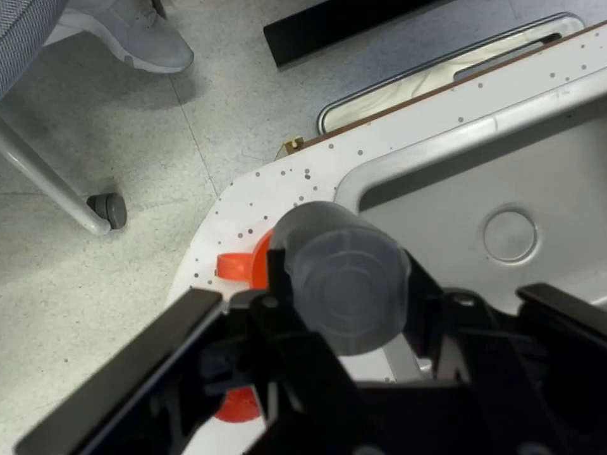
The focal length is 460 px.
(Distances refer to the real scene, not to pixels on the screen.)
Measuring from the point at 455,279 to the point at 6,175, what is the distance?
799 millimetres

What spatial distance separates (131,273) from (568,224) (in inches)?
27.34

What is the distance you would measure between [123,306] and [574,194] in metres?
0.726

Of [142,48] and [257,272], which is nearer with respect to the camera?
[257,272]

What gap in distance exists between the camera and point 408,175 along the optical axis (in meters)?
0.343

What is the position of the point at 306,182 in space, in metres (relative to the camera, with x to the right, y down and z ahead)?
(0.001, -0.027, 0.275)

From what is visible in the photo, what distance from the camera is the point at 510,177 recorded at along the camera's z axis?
1.157 feet

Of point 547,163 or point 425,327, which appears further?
point 547,163

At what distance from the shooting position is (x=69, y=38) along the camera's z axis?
0.790m

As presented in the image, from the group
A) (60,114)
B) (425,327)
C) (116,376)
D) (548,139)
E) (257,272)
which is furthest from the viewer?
(60,114)

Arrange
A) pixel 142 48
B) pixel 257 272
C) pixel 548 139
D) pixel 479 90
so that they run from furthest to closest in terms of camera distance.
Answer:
1. pixel 142 48
2. pixel 548 139
3. pixel 479 90
4. pixel 257 272

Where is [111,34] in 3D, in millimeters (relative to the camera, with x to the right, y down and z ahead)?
(-271, -273, 634)

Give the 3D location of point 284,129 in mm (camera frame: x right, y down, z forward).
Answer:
(-35, -174, 826)

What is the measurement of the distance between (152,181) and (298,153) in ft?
1.986

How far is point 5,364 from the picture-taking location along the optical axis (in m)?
0.819

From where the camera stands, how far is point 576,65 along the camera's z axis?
0.281 m

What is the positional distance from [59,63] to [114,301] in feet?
1.435

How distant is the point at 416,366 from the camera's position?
0.286m

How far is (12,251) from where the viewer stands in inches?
31.79

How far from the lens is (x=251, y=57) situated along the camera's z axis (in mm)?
814

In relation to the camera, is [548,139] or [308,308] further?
[548,139]

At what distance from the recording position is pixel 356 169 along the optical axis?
275 mm

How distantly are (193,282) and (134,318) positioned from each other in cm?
62.0
